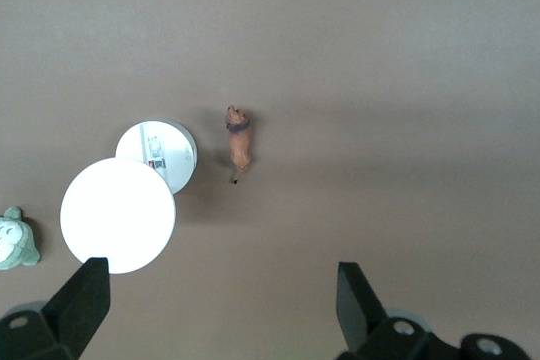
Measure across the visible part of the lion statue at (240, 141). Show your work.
Actual size ≈ 9.5 cm
Edge pixels: (236, 108), (244, 171)
Size in pixels = √((244 - 236)² + (171 - 108)²) = 64 px
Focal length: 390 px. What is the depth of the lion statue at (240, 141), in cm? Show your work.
Distance from the camera = focal length × actual size / size in pixels = 390 × 9.5 / 64 = 57.9 cm
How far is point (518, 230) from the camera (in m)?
0.633
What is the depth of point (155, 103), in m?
0.595
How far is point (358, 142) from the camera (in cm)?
60.7
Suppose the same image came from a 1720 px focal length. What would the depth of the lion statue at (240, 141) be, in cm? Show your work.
Distance from the camera = focal length × actual size / size in pixels = 1720 × 9.5 / 64 = 255.3 cm
